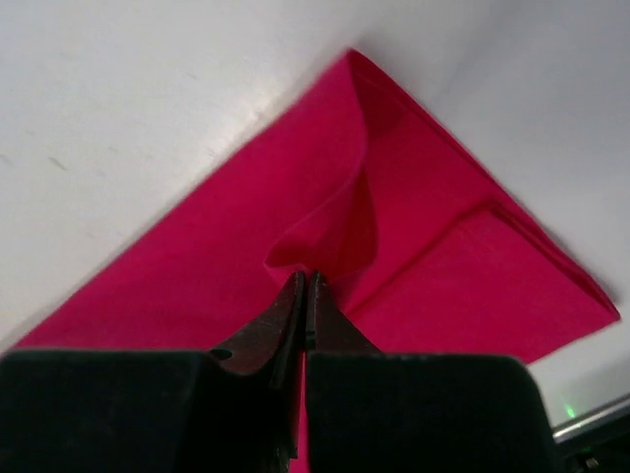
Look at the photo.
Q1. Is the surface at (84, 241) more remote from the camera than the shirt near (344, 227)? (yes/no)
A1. yes

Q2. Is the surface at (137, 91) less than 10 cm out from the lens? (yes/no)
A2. no

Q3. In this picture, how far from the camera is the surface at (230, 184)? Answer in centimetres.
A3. 22

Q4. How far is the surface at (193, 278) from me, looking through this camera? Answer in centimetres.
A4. 25

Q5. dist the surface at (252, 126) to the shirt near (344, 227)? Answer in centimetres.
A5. 7

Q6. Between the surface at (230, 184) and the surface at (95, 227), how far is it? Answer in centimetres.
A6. 10

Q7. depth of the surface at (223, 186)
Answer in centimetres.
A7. 22

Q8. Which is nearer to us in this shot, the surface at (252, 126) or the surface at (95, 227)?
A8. surface at (252, 126)

